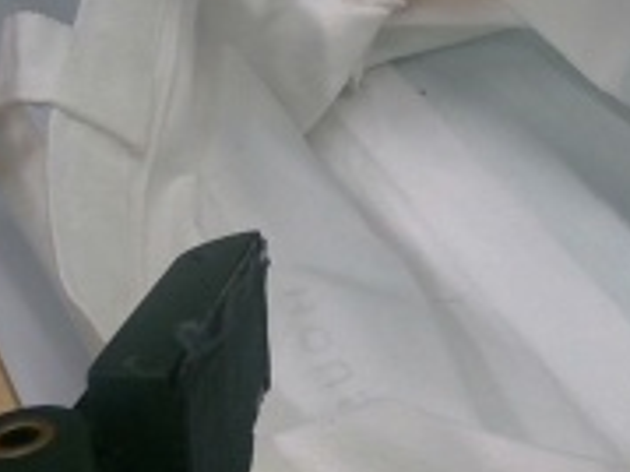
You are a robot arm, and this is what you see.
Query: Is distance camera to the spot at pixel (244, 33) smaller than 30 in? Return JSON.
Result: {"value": true}
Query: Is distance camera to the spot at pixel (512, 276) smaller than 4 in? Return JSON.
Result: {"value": false}
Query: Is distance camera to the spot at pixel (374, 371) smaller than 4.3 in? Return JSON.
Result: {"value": false}
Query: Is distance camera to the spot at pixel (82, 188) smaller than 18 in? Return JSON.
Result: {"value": true}
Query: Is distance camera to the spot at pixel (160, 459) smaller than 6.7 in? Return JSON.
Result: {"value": true}
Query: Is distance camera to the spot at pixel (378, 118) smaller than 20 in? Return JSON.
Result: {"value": true}
